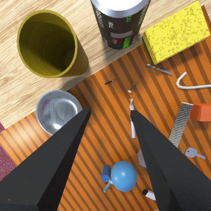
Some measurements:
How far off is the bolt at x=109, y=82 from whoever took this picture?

It's roughly 22.5 cm from the lens.

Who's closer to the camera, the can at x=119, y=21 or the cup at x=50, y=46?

The can.

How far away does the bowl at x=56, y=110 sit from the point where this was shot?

About 24.9 cm from the camera.

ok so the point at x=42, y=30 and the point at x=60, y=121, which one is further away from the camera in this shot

The point at x=60, y=121, by depth.

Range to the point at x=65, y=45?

20.4 cm from the camera.

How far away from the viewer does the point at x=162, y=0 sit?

It's about 19.3 cm away.

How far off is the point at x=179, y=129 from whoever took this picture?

I'd estimate 19.8 cm.

